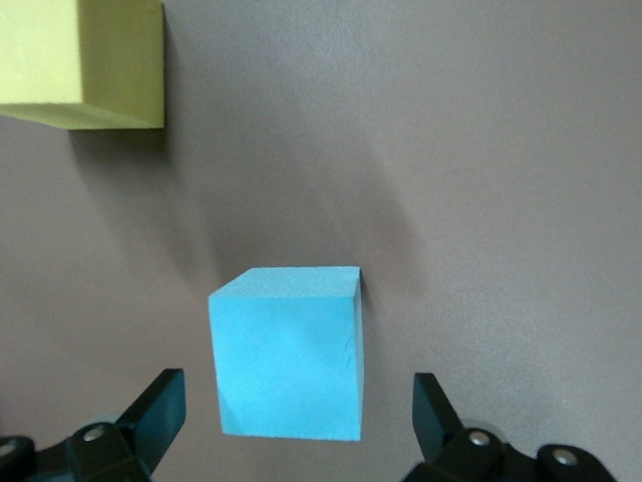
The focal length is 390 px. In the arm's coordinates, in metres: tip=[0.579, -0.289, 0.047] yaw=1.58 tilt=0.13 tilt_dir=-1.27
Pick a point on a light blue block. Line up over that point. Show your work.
Light blue block: at (286, 323)
Spot straight below the gripper: (299, 392)
Gap right in the image: about -0.004 m
Gap up in the image: about 0.032 m
Image right, in the arm's axes = (cos(yaw), sin(yaw)) = (cos(1.58), sin(1.58)) = (-0.009, 1.000)
Image up, in the arm's axes = (-sin(yaw), cos(yaw)) = (-1.000, -0.009)
Move = gap right * image right + gap up * image up = -0.004 * (-0.009, 1.000) + 0.032 * (-1.000, -0.009) = (-0.032, -0.004) m
Goal = tip + move = (0.579, -0.289) + (-0.032, -0.004) = (0.547, -0.293) m
Length of the move = sqrt((-0.032)^2 + (-0.004)^2) = 0.032 m
Already lined up (within 0.02 m)? 0.032 >= 0.02, so no
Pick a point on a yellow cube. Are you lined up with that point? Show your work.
Yellow cube: at (81, 60)
Spot straight below the gripper: (299, 392)
Gap right in the image: about -0.081 m
Gap up in the image: about 0.137 m
Image right, in the arm's axes = (cos(yaw), sin(yaw)) = (cos(1.58), sin(1.58)) = (-0.009, 1.000)
Image up, in the arm's axes = (-sin(yaw), cos(yaw)) = (-1.000, -0.009)
Move = gap right * image right + gap up * image up = -0.081 * (-0.009, 1.000) + 0.137 * (-1.000, -0.009) = (-0.136, -0.082) m
Goal = tip + move = (0.579, -0.289) + (-0.136, -0.082) = (0.443, -0.371) m
Length of the move = sqrt((-0.136)^2 + (-0.082)^2) = 0.159 m
Lined up (within 0.02 m)? 0.159 >= 0.02, so no
